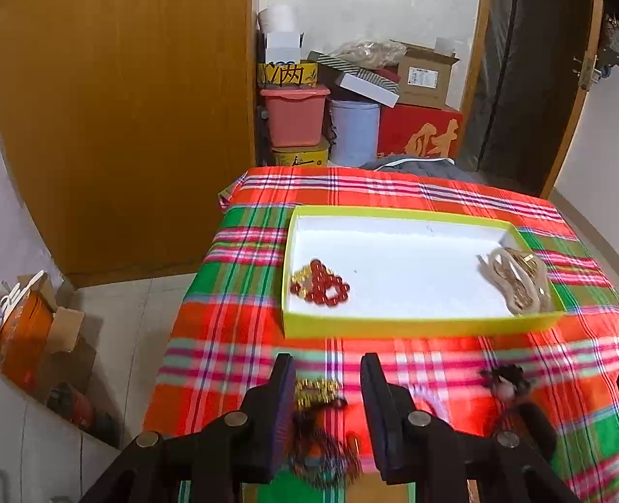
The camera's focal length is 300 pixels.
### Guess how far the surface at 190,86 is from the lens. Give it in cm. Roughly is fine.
Roughly 59 cm from the viewpoint.

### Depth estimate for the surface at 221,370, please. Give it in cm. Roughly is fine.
That's 21 cm.

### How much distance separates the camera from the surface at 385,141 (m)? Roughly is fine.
1.13 m or so.

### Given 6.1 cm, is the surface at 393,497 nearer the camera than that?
no

